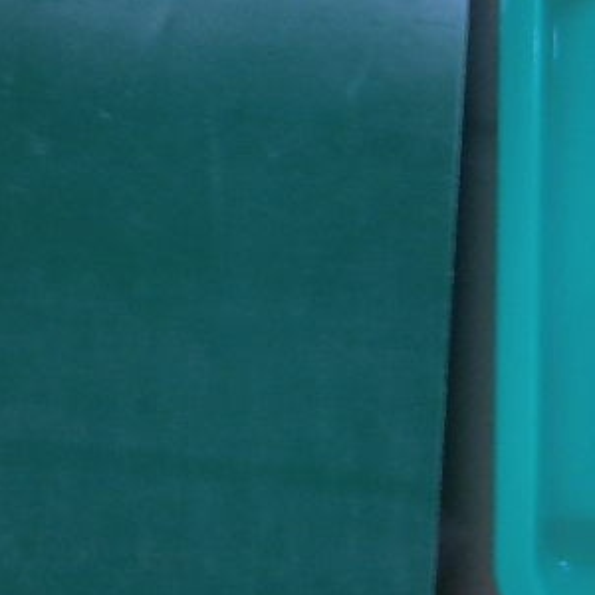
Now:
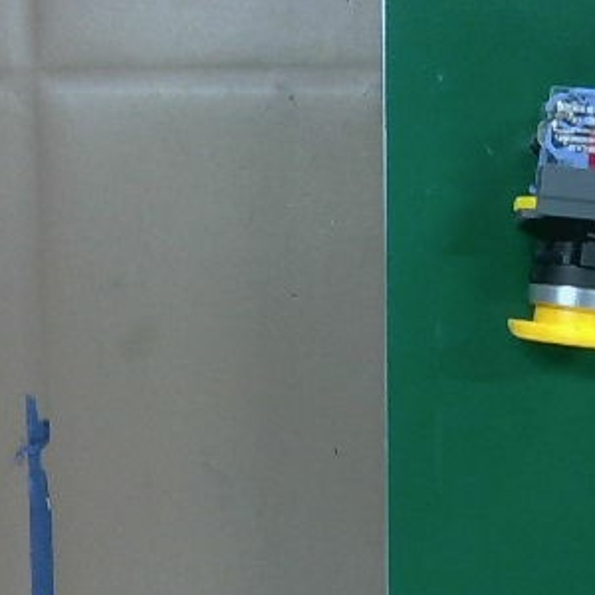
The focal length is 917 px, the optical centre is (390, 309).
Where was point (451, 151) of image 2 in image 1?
[20, 199]
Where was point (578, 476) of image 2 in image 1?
[152, 567]
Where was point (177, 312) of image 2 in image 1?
out of view
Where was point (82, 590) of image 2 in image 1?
out of view
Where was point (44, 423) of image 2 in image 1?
out of view
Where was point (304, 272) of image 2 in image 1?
out of view
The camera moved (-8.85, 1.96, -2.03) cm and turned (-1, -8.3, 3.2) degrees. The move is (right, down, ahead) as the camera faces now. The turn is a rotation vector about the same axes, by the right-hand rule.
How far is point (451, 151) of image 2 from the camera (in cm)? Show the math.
In image 1: (20, 199)
Lens distortion: small
With the camera's turn undone = (20, 199) rotated by (1, 8.3, -3.2) degrees = (161, 204)
Shift in x = 161 - 451 = -290 px
Pixels from centre = 161 - 390 = -229 px
Depth = (focal length * move right - pixels from centre * move ahead) / shift = (917 * (-8.85) - (-229) * (-2.03)) / (-290) = (-8115.45 - 464.87) / (-290) = -8580.32 / (-290) = 29.6 cm
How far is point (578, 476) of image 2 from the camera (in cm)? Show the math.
In image 1: (152, 567)
Lens distortion: small
With the camera's turn undone = (152, 567) rotated by (1, 8.3, -3.2) degrees = (304, 552)
Shift in x = 304 - 578 = -274 px
Pixels from centre = 304 - 390 = -86 px
Depth = (focal length * move right - pixels from centre * move ahead) / shift = (917 * (-8.85) - (-86) * (-2.03)) / (-274) = (-8115.45 - 174.58) / (-274) = -8290.03 / (-274) = 30.3 cm
